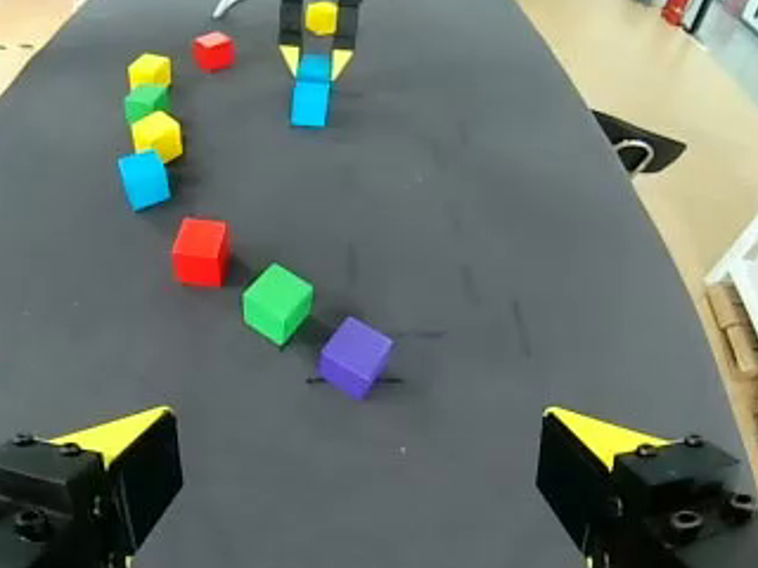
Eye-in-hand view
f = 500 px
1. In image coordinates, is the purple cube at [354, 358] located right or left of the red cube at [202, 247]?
right
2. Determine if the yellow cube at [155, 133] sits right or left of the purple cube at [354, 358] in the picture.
left
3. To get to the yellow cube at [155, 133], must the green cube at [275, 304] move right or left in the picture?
left
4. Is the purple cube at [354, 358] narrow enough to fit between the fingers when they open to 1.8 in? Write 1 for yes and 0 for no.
1
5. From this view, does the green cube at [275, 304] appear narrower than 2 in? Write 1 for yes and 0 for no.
1
